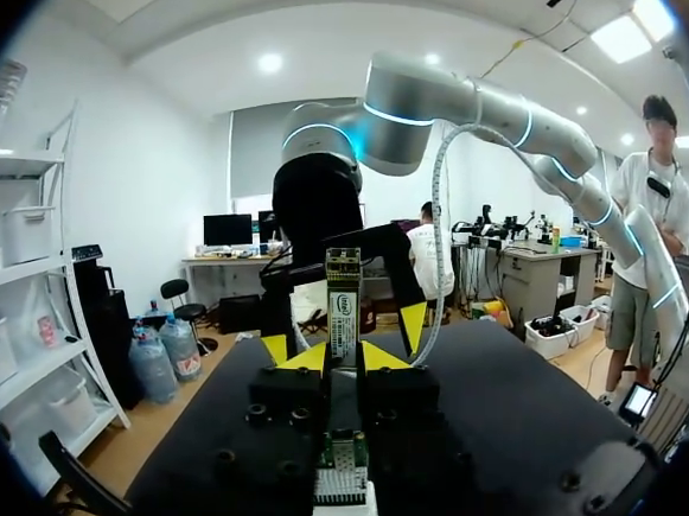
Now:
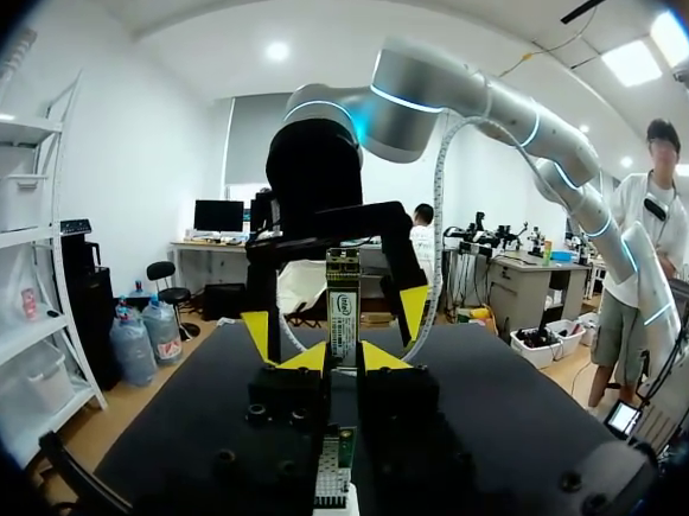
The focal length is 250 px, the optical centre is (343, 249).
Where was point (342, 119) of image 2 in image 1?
[338, 146]
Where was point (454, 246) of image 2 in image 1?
[463, 241]
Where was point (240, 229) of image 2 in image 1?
[250, 241]
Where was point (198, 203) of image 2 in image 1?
[206, 219]
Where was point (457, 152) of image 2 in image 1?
[458, 148]
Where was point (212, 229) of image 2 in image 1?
[222, 243]
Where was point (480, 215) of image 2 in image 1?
[487, 208]
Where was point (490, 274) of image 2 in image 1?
[501, 266]
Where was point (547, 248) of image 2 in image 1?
[555, 235]
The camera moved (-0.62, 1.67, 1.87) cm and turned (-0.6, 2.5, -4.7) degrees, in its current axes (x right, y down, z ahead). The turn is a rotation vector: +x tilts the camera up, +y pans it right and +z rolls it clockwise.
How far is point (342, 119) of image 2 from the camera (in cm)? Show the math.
Match in image 1: (338, 146)
Lens distortion: too large to triangulate
Depth by eye ≈ 25.4 cm
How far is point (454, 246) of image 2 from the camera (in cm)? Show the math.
Match in image 1: (463, 241)
Lens distortion: too large to triangulate
Depth by eye ≈ 242.1 cm
